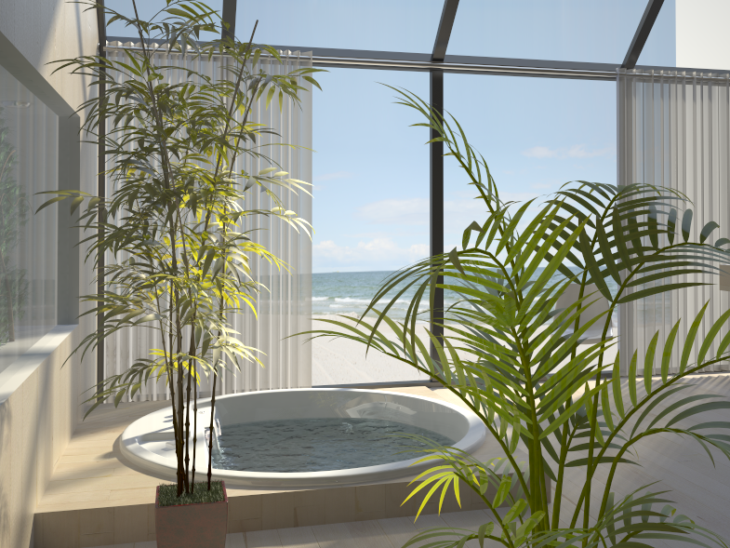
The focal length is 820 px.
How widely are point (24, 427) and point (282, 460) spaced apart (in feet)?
4.48

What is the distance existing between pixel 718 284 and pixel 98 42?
4.32m

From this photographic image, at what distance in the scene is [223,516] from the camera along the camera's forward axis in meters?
2.43

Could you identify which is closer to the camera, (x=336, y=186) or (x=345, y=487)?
(x=345, y=487)

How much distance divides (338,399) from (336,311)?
11.2m

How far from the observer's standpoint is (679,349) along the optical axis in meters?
5.65

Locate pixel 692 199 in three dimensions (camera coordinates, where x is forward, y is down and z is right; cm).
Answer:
(557, -51, 226)

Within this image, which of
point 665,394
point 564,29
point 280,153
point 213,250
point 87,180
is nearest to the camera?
point 665,394

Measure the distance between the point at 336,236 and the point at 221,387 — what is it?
35.2ft

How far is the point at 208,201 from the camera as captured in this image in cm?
238

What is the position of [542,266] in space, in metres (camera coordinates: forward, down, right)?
(15.77, -0.14, 3.42)

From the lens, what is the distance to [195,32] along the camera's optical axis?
7.40ft

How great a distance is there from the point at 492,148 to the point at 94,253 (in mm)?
11948

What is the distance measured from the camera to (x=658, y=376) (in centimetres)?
569

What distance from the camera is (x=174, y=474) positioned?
10.3ft

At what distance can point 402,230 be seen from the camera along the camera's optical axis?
1571cm

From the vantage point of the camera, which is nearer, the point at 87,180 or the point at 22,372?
the point at 22,372

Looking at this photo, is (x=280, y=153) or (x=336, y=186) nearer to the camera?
(x=280, y=153)

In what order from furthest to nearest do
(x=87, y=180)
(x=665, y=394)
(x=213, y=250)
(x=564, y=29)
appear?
(x=564, y=29) > (x=87, y=180) > (x=213, y=250) > (x=665, y=394)

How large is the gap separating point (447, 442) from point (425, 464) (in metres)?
0.83

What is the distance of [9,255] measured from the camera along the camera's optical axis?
8.34ft

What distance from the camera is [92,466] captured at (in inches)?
129

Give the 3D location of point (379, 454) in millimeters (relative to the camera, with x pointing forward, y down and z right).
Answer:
(3785, 808, 69)
